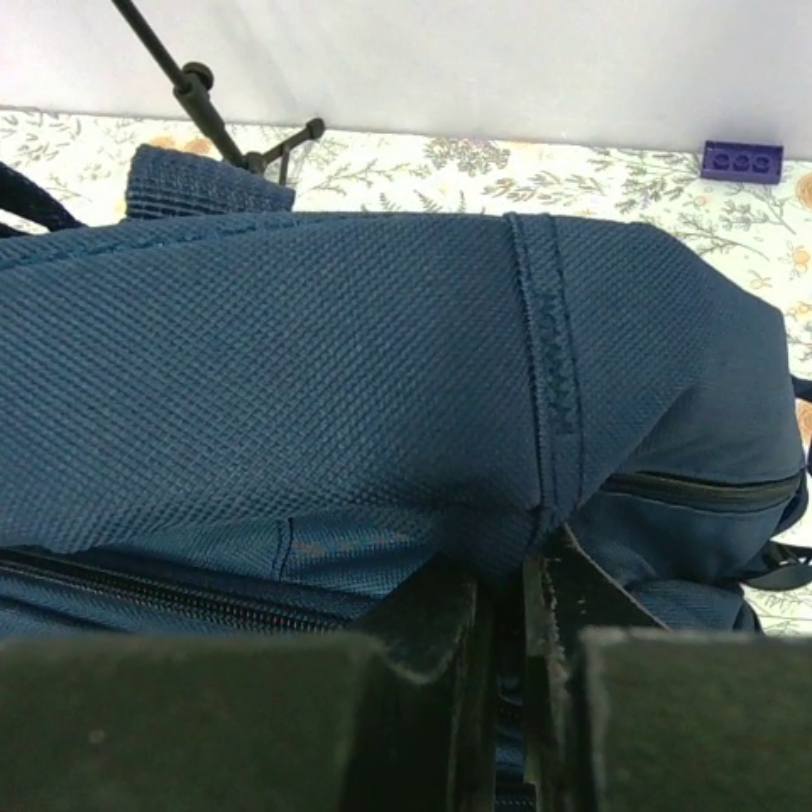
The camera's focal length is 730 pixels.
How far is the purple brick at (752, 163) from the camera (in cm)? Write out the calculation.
Real size ≈ 6.5 cm
Opposite edges: (702, 159), (782, 166)
Size in pixels = √((782 − 702)² + (166 − 159)²) = 80 px
Depth = focal length × real size / size in pixels = 730 × 6.5 / 80 = 59.3 cm
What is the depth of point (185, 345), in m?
0.10
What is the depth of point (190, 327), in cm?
10.0
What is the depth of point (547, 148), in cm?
64.5
